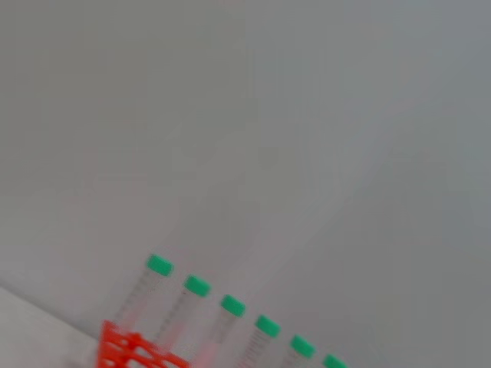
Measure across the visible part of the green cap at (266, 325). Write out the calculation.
Real size: about 1.9 cm
Edge pixels: (257, 319), (278, 333)
Size in the image = sqrt((278 - 257)^2 + (333 - 319)^2) = 25 px
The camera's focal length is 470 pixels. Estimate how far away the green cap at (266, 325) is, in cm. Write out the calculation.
Distance from the camera = focal length * real size / size in the image = 470 * 1.9 / 25 = 35.7 cm
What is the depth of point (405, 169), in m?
0.510
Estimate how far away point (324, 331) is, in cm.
51.1
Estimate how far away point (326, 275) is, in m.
0.509
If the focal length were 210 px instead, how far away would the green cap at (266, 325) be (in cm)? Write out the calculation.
Distance from the camera = focal length * real size / size in the image = 210 * 1.9 / 25 = 16.0 cm
